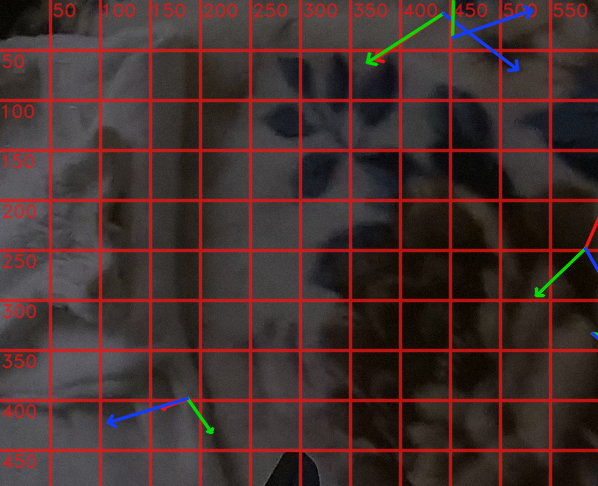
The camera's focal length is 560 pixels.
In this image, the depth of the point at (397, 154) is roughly 22.4 centimeters.
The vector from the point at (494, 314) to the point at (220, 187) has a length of 14.6 centimeters.
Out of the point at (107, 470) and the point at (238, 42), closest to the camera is the point at (238, 42).
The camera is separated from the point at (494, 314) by 19.8 centimeters.
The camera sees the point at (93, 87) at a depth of 33.0 centimeters.
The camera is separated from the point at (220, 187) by 27.3 centimeters.
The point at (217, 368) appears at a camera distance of 28.0 centimeters.
